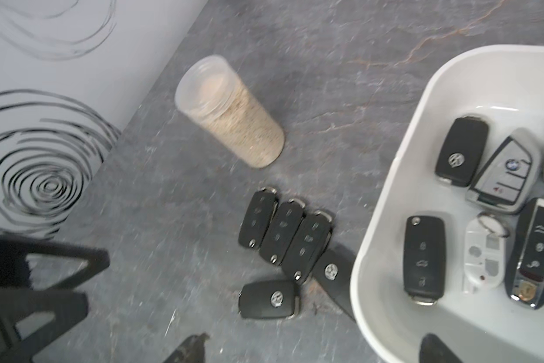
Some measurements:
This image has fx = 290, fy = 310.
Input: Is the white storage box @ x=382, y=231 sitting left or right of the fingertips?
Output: Right
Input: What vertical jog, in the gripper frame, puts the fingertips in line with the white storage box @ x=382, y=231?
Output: Down 0.055 m
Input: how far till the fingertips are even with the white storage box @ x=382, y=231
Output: Approx. 0.128 m
